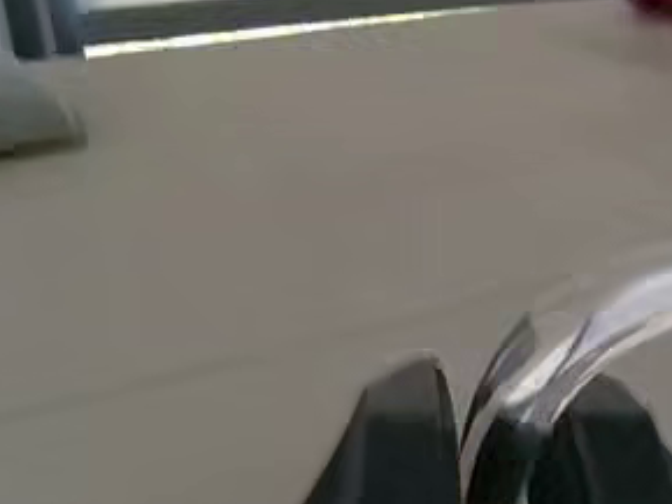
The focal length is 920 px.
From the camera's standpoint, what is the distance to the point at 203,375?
23.1cm

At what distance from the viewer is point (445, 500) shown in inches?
2.67

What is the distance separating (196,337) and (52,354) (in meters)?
0.04

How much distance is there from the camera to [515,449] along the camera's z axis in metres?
0.08

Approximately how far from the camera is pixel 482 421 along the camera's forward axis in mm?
88

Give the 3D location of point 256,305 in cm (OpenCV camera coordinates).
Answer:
(-2.2, 1.6, 26.3)

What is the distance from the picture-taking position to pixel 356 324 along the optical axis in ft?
0.82

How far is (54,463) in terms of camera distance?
201 millimetres

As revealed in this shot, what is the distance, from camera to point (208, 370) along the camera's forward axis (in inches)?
9.19

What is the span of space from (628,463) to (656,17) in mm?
612

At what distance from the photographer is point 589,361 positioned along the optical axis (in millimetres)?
92

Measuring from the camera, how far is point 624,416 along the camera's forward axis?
0.08 m

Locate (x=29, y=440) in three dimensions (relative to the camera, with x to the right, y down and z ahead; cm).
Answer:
(-7.0, 4.3, 21.0)

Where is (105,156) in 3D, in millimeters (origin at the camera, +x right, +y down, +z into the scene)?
(-95, -39, 390)
